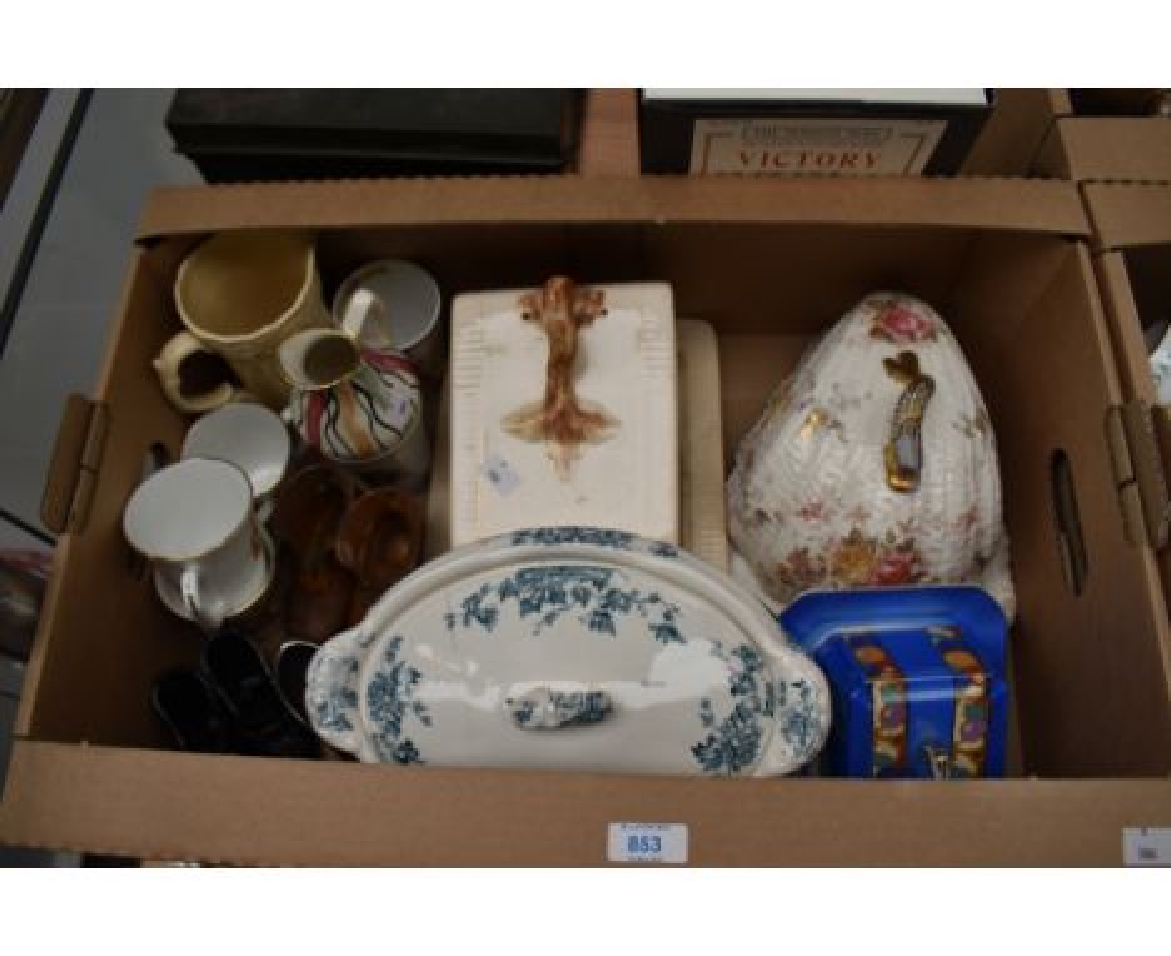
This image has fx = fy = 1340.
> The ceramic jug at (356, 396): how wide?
11.5 cm
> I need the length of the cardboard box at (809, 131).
21.0 cm
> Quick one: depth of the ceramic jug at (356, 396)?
84.0 cm
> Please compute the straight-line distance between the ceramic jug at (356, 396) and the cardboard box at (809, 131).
32.6 cm
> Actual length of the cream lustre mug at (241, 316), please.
13.9 cm
